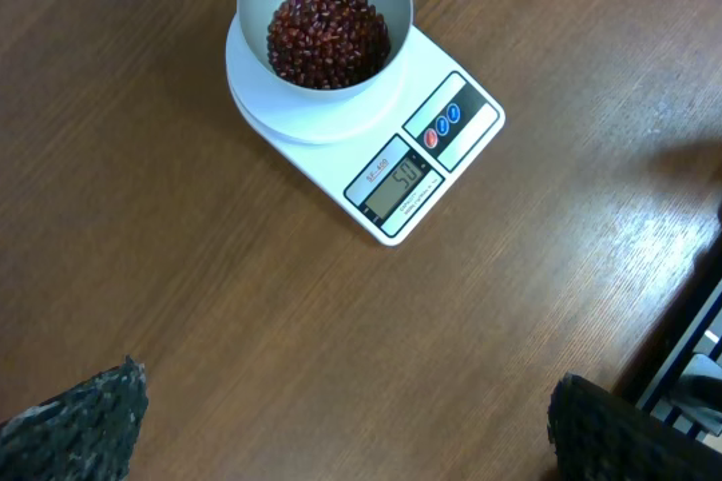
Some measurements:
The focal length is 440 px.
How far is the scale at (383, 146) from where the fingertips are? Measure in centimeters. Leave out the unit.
28.1
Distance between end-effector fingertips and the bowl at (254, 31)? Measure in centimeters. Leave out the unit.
29.8
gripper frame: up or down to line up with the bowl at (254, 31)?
up
